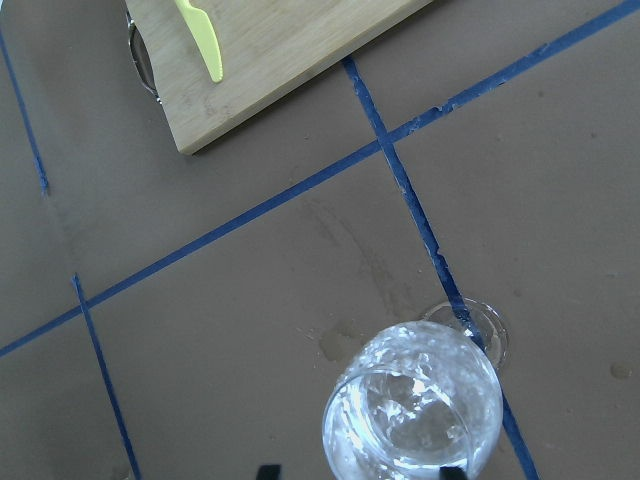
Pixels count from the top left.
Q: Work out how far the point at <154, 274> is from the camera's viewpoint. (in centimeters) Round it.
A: Around 50 centimetres.
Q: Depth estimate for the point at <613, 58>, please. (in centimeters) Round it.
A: 32 centimetres, roughly.
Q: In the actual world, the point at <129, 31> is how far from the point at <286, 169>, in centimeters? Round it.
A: Roughly 25 centimetres.
